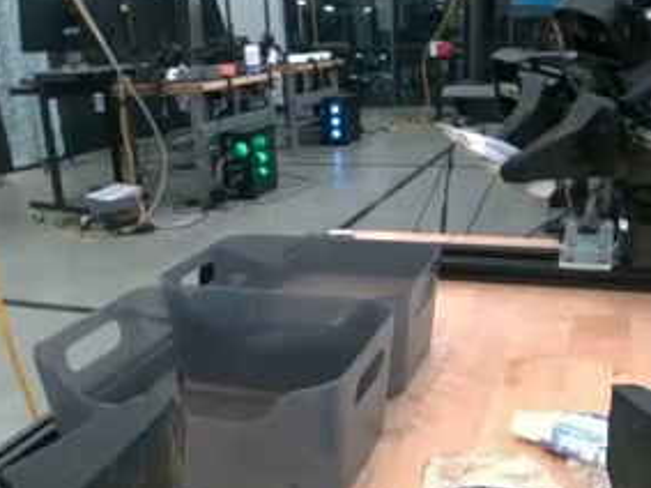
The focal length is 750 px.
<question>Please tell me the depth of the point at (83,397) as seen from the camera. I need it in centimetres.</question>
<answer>45.5 centimetres</answer>
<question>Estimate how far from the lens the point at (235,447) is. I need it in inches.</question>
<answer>15.5 inches</answer>
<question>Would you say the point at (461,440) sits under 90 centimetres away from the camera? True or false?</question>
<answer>true</answer>
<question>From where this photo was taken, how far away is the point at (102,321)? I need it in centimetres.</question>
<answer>50.6 centimetres</answer>
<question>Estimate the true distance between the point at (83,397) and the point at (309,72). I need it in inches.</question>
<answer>199.1 inches</answer>
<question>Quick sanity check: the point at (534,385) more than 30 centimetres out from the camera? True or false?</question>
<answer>true</answer>
